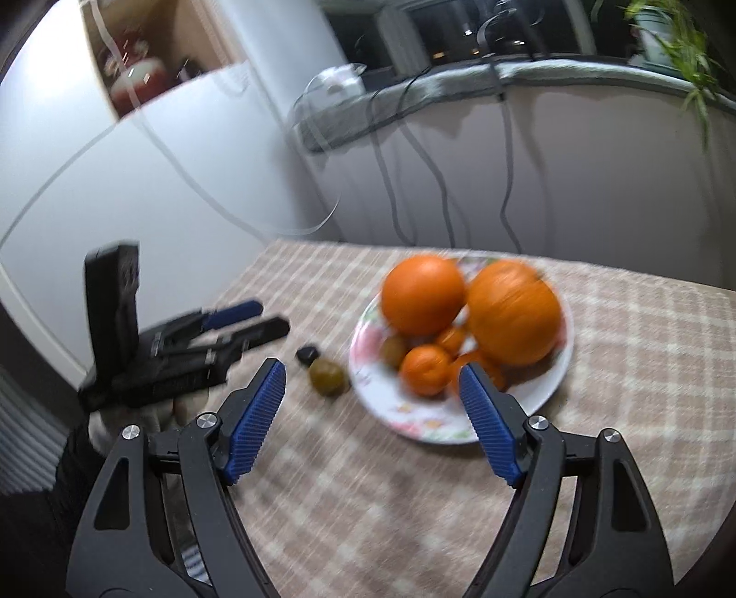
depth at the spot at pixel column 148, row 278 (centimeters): 37.6
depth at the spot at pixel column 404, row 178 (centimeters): 49.6
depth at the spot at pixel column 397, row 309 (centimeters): 21.3
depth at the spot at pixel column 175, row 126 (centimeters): 35.5
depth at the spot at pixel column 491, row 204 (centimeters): 43.3
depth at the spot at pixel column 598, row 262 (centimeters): 36.9
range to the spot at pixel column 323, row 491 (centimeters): 17.5
